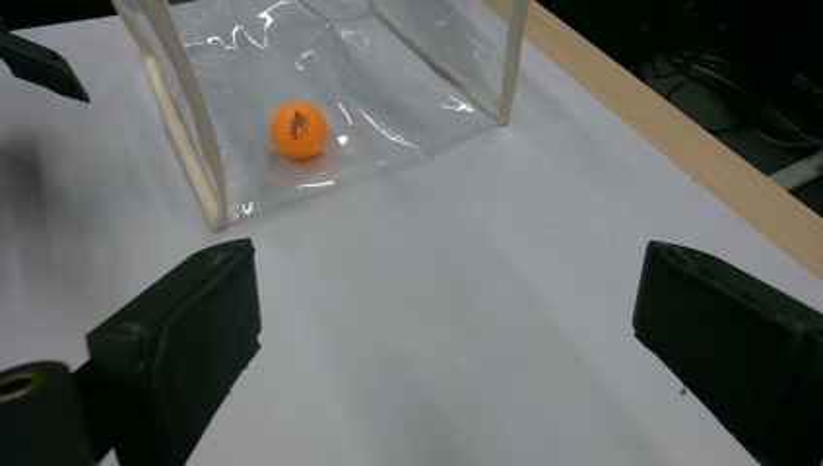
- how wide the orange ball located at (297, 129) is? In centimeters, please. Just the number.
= 3.9
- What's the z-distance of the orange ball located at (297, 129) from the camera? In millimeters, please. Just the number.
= 291
